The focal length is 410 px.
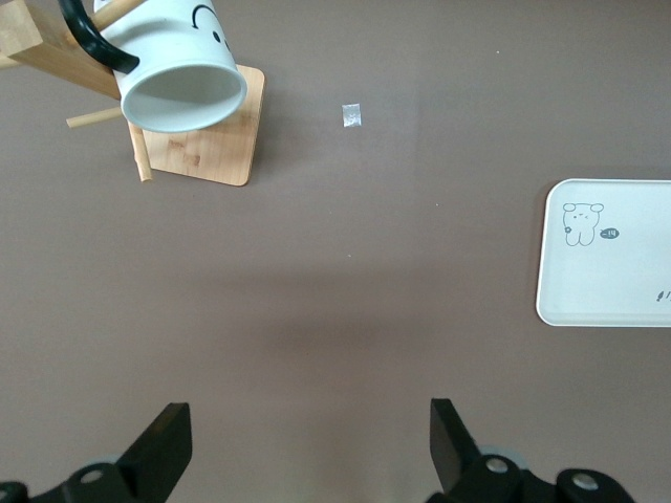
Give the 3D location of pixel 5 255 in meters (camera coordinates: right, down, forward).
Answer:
(-0.496, -0.001, 0.599)

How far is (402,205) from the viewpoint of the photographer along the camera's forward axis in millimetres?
587

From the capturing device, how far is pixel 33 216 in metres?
0.589

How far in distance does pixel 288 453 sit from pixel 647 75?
769 mm

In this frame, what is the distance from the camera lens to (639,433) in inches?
25.67

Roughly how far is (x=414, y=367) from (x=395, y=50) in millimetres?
462

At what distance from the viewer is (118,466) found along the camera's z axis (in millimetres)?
112

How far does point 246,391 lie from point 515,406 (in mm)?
427

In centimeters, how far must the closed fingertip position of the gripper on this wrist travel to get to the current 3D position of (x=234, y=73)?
25.2

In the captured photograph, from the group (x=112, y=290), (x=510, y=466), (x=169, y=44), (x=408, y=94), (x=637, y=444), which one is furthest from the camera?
(x=637, y=444)

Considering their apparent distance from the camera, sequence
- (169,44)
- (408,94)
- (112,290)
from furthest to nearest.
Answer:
(112,290) > (408,94) > (169,44)

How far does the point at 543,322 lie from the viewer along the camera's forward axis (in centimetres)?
61.8

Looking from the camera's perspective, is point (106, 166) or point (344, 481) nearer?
point (106, 166)

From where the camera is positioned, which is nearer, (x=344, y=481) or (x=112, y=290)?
(x=112, y=290)

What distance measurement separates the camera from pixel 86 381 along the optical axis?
636 mm

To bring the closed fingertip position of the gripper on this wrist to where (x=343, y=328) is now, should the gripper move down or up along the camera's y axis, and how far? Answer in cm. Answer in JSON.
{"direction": "down", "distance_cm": 4.8}

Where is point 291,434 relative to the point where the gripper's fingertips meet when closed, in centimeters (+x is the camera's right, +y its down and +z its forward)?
(-6.5, 22.5, 48.8)

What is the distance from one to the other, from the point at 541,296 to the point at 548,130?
241mm

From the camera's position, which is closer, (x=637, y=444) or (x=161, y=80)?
(x=161, y=80)

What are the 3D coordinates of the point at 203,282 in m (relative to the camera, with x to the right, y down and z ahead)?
(-0.202, 0.039, 0.607)

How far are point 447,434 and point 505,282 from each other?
0.531m

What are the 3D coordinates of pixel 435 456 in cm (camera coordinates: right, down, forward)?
(3.4, 7.1, 14.2)

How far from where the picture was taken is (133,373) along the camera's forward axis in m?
0.633

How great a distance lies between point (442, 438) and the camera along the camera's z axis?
131 mm

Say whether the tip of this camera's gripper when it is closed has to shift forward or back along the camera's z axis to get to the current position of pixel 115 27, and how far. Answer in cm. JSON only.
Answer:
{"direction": "forward", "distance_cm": 11.2}

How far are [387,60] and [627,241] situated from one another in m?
0.439

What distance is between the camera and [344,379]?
2.081 ft
